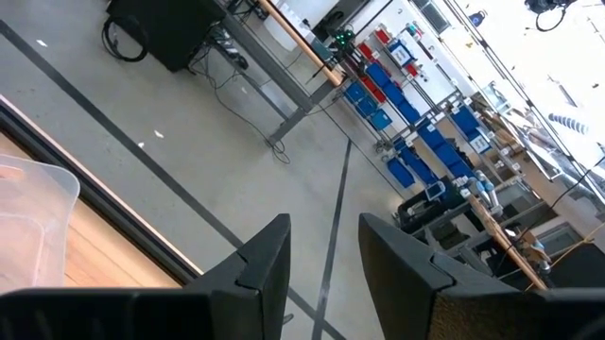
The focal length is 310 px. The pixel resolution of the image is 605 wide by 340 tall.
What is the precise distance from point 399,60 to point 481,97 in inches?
50.77

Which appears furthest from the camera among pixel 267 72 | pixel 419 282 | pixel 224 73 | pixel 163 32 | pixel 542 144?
pixel 542 144

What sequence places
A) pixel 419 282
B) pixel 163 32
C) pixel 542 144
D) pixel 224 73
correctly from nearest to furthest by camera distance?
pixel 419 282 < pixel 163 32 < pixel 224 73 < pixel 542 144

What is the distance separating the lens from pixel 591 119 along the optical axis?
13.246ft

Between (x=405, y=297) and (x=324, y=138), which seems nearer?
(x=405, y=297)

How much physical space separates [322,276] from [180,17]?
2.033 meters

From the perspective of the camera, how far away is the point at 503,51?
4.002 meters

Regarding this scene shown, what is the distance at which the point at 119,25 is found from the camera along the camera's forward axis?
80.09 inches

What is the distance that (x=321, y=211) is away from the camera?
2.776 meters

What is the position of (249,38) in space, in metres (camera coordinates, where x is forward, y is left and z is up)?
(2.399, 0.406, 1.039)

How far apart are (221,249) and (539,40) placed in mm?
4581

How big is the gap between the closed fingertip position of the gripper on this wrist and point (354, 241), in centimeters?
287.7

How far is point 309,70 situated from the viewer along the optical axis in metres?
2.577

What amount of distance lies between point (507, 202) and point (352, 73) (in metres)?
2.804

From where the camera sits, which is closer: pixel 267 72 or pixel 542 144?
pixel 267 72

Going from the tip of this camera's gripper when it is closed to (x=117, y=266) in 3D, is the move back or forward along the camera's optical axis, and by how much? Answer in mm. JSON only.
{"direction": "forward", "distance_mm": 261}

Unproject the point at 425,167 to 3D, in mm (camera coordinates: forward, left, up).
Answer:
(4751, -1937, 48)

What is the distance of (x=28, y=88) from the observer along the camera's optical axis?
138.5 centimetres

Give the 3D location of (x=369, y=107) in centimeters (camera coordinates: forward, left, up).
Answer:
(460.7, -102.3, 95.4)

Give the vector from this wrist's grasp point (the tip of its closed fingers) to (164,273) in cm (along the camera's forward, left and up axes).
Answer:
(29.9, 19.2, -11.9)

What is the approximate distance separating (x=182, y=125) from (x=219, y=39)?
861 millimetres

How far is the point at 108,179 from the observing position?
4.607 feet

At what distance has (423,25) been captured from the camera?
4051mm

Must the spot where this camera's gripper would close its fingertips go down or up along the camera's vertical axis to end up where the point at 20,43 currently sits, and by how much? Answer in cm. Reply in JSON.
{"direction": "up", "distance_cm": 64.0}

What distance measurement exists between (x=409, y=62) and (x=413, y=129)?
3.192ft

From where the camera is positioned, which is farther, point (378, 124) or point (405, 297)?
point (378, 124)

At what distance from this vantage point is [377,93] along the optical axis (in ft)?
14.801
